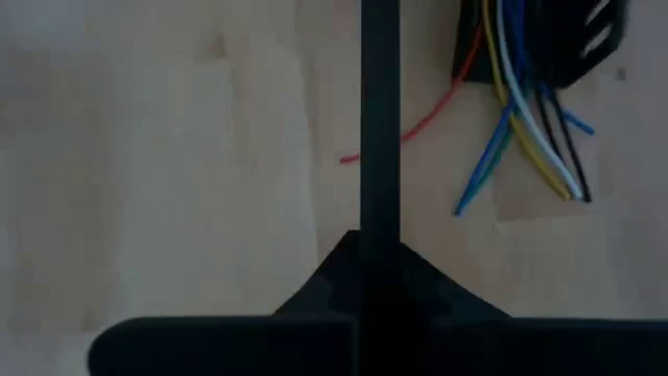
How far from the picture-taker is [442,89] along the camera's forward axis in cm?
17.5

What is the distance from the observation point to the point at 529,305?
15.4cm

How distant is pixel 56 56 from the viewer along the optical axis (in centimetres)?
24.3

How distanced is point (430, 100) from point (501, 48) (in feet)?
0.131

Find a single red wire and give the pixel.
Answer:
(420, 125)

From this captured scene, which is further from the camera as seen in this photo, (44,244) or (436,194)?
(44,244)

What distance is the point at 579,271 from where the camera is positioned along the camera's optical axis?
15.1 cm

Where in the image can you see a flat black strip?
[378,116]

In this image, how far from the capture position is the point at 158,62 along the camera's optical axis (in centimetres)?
22.1

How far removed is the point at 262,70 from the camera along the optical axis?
201 millimetres

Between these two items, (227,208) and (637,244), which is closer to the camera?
(637,244)

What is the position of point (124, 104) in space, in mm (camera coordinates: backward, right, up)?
(-224, -142, 57)

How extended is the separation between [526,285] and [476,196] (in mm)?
46

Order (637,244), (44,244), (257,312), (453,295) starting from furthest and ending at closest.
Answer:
(44,244), (257,312), (637,244), (453,295)

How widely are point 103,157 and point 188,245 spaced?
90 mm

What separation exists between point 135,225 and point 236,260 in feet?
0.246

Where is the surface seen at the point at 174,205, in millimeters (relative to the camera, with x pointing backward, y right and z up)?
(-207, -99, -9)

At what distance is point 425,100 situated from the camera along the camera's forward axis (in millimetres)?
176

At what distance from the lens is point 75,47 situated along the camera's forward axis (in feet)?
0.788
